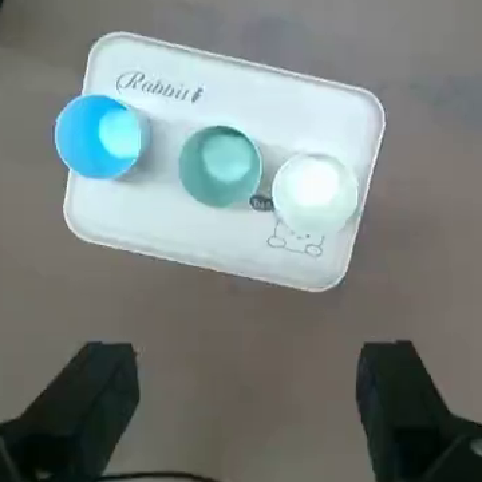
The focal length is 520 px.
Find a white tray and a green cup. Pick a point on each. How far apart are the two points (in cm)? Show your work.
White tray: at (291, 113), depth ≈ 53.5 cm
Green cup: at (220, 159), depth ≈ 52.8 cm
Offset in the image plane ≈ 8.7 cm
Depth offset = 53.5 − 52.8 = 0.7 cm
Distance = √(offset in the image plane² + depth offset²) = √(8.7² + 0.7²) = 8.7 cm
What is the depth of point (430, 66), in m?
0.530
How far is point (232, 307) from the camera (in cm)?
57.2
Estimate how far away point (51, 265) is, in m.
0.561
